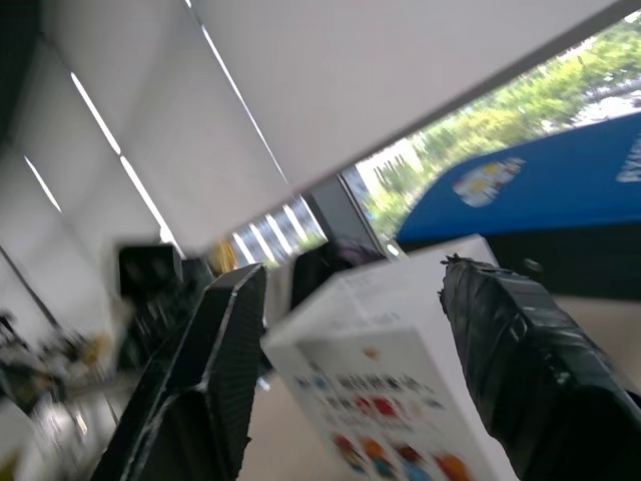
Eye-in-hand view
Tell which is farther away: the box at x=391, y=391 or the spot at x=429, y=66.
The spot at x=429, y=66
If you stretched a string from the spot at x=123, y=317 straight to the box at x=391, y=391, how long would it be?
0.175 meters
Measure how far the spot at x=171, y=269 and the spot at x=424, y=47 are from each other.
0.790 meters
Camera distance of the spot at x=123, y=317?
0.243 meters
